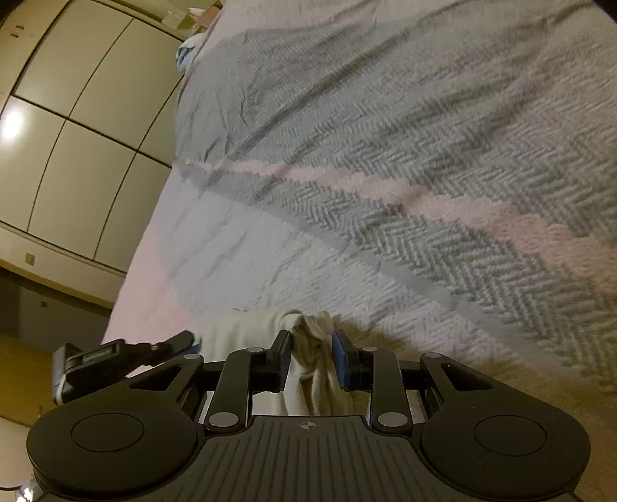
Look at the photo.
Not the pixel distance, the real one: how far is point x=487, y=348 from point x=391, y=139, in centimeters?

About 17.8 cm

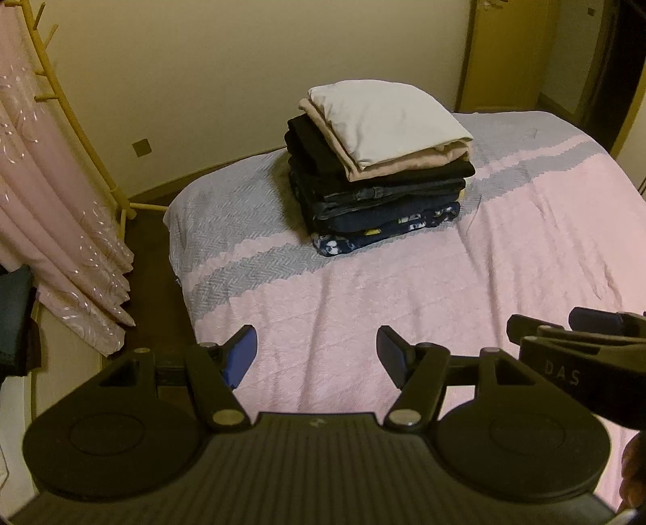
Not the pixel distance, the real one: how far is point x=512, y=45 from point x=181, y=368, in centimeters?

About 212.1 cm

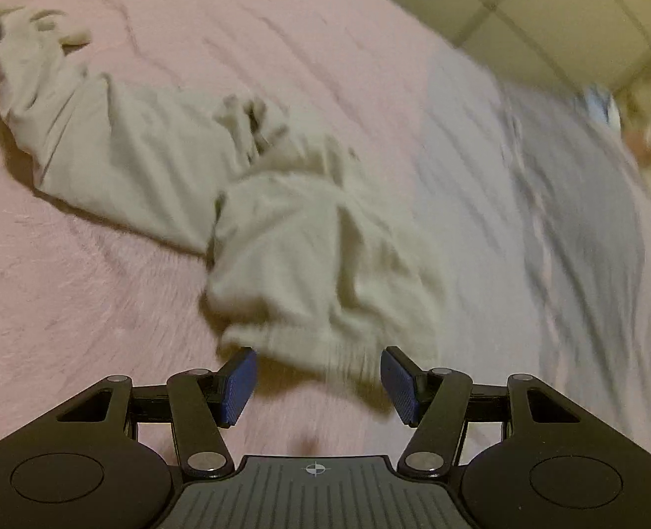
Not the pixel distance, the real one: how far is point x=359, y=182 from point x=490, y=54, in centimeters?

About 198.0 cm

